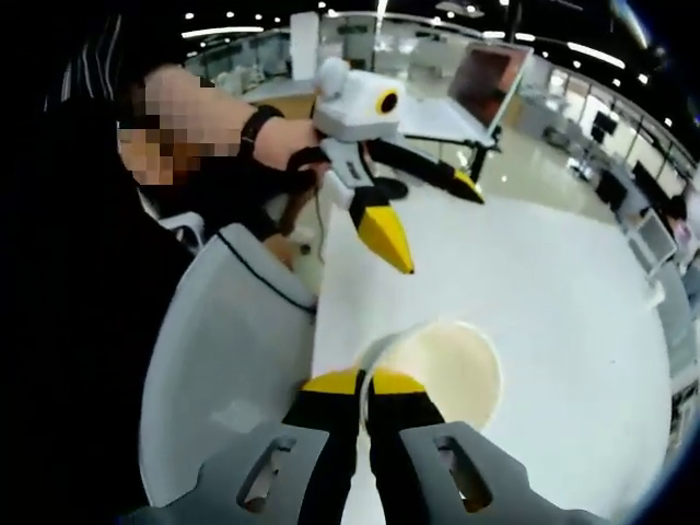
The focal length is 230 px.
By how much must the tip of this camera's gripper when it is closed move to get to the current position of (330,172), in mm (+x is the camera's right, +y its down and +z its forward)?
(-35, -129, 43)

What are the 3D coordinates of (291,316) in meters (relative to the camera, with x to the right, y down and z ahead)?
(-0.093, 0.067, 0.294)

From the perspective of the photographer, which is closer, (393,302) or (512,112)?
(393,302)

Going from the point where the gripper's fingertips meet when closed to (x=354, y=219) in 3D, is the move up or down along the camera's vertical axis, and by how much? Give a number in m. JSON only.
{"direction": "up", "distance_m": 0.091}

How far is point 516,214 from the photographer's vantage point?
18.74 inches

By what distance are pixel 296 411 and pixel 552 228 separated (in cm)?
68.0

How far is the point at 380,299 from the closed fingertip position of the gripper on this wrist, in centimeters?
21.1

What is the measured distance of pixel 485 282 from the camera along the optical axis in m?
0.36

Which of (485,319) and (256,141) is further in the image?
(485,319)

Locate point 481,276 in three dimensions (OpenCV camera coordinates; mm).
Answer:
(207, 17, 364)

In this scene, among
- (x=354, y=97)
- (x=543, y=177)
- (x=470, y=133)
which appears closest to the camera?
(x=354, y=97)

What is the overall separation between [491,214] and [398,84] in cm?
41.1

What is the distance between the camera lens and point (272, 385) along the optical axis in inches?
9.52

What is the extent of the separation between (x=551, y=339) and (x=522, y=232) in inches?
10.15

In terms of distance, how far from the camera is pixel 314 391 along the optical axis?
0.09m

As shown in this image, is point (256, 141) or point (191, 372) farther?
point (256, 141)

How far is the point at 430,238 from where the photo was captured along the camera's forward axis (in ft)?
1.35

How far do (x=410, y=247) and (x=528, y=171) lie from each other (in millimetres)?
3231

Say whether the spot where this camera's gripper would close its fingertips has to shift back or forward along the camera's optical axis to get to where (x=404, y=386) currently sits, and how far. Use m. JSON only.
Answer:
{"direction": "back", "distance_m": 0.038}

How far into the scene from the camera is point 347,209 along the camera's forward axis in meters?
0.18

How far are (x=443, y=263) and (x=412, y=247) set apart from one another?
6.0cm

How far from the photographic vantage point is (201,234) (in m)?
0.56

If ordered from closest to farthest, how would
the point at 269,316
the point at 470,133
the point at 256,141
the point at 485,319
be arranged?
the point at 256,141, the point at 269,316, the point at 485,319, the point at 470,133

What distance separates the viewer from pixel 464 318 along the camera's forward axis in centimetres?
31.7

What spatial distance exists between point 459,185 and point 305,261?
1.22 m

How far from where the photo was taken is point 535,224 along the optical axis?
0.46 m

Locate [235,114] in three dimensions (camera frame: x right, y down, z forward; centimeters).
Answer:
(-14.2, -17.2, 19.2)
